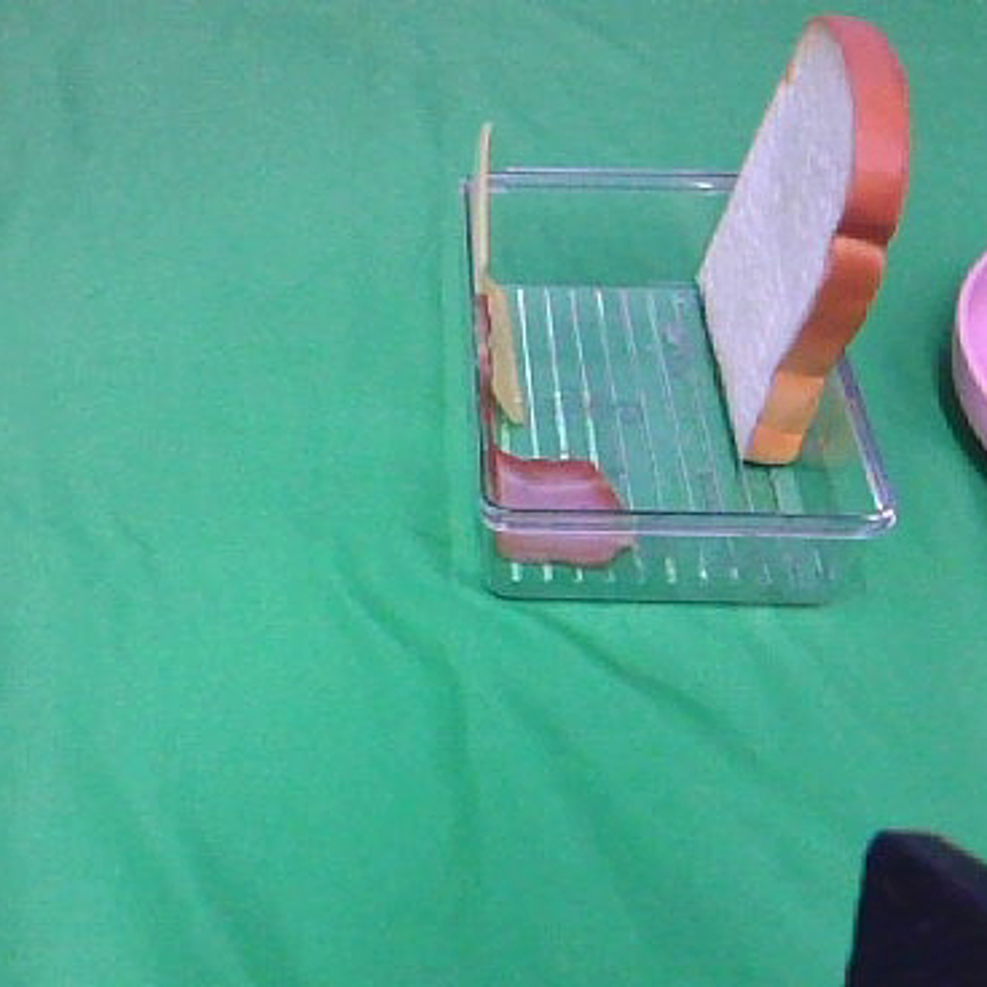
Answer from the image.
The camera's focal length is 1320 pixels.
> Because of the bread slice at (792, 266), which side of the frame is the risky lane, left or right?
right
> Is nudging the bread slice at (792, 266) to the right in the camera frame the way to close the gap between it and the gripper?
no
